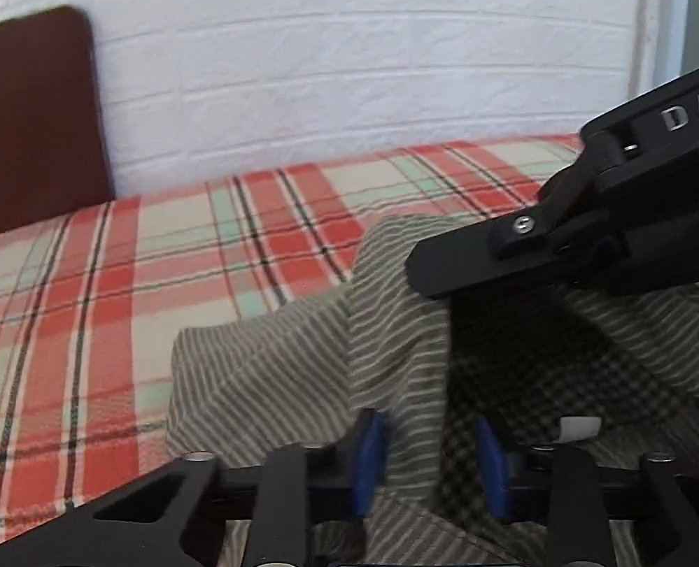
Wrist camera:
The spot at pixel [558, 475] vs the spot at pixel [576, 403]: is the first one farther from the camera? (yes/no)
No
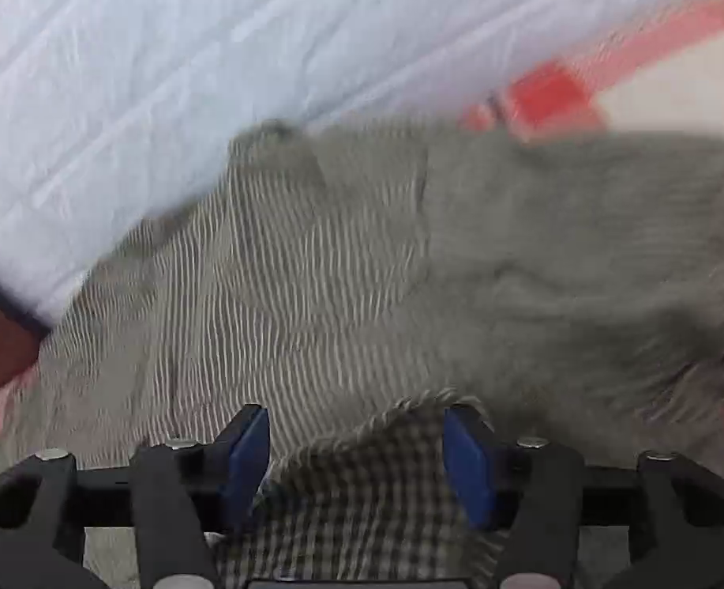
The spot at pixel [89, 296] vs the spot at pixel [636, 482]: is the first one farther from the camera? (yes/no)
Yes
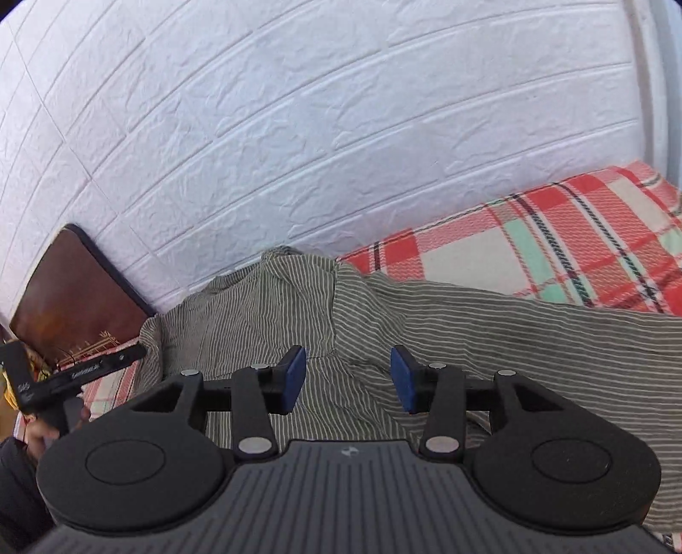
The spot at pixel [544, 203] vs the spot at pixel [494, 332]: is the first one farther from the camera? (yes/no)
Yes
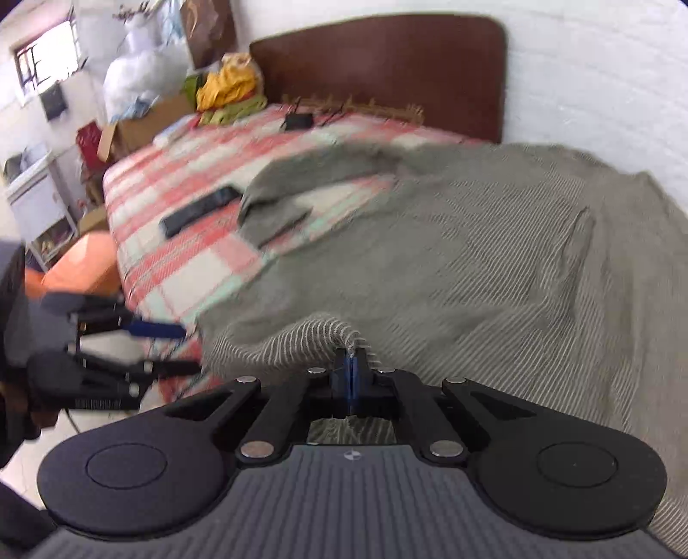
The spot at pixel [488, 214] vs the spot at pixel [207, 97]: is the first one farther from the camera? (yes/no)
No
